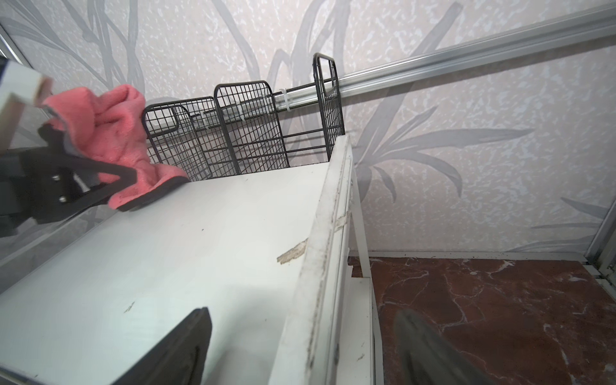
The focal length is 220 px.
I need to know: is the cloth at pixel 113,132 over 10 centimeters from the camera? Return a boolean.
true
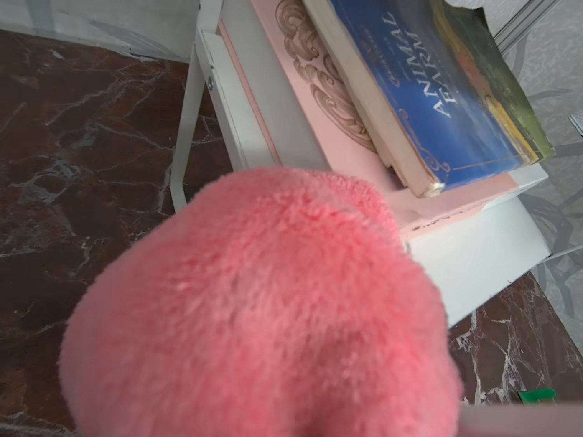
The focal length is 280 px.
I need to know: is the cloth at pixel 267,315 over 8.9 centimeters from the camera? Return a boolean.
false
